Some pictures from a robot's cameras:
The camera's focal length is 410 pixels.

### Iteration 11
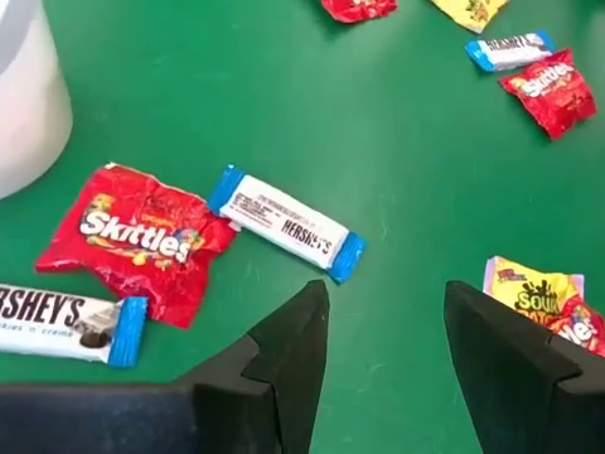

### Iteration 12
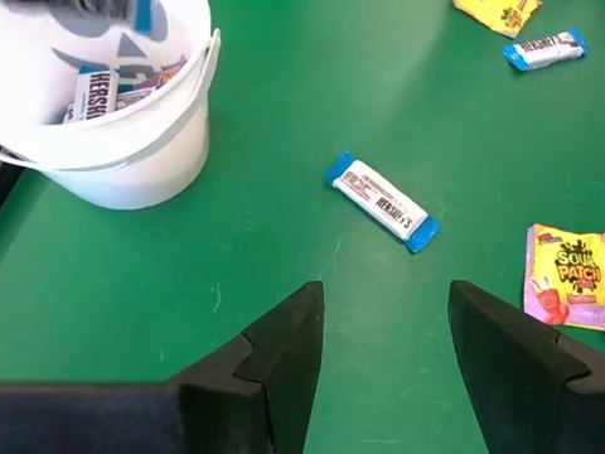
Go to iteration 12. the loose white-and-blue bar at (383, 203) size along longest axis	95 millimetres.
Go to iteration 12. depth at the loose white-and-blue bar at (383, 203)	313 millimetres.
